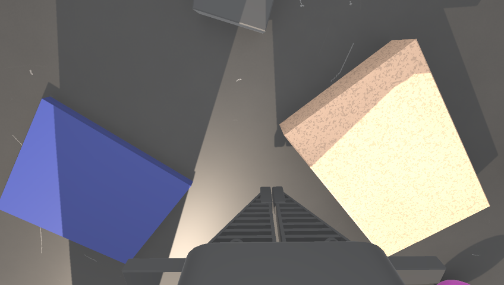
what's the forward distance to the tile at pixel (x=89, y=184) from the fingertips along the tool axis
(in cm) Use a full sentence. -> Depth-wise, along the approach, the tile at pixel (x=89, y=184) lies in front of the fingers by 1.0 cm.
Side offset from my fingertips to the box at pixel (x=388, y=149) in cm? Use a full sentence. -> The off-center distance of the box at pixel (x=388, y=149) from the gripper centerline is 6.6 cm to the right.
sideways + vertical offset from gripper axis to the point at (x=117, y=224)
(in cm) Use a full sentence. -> The horizontal and vertical correction to target the point at (x=117, y=224) is 11.1 cm to the left and 3.6 cm down.
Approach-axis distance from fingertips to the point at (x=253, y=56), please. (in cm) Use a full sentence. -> The approach-axis offset between the TCP and the point at (x=253, y=56) is 1.8 cm.
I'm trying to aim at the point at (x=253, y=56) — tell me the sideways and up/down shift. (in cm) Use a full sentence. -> The gripper is lined up with the point at (x=253, y=56) once it moves 1.1 cm to the left and 7.8 cm up.
